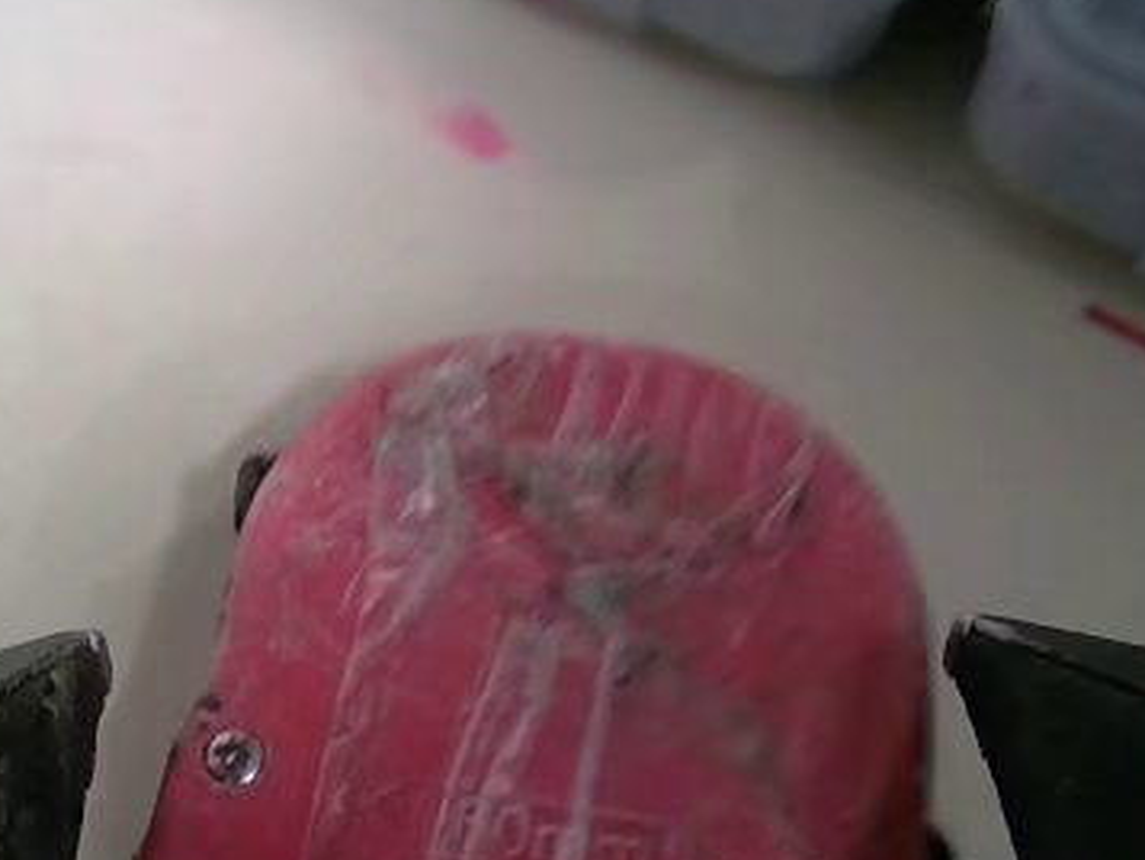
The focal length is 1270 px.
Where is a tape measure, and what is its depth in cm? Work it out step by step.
Location: (527, 672)
Endpoints: (222, 613), (924, 731)
Span in pixels = √((924 - 222)² + (731 - 613)²) = 712 px
Actual span ≈ 5.3 cm
Distance = focal length × actual span / span in pixels = 1270 × 5.3 / 712 = 9.5 cm
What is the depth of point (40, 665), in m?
0.091
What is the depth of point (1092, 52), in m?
0.128
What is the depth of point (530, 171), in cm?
14.8
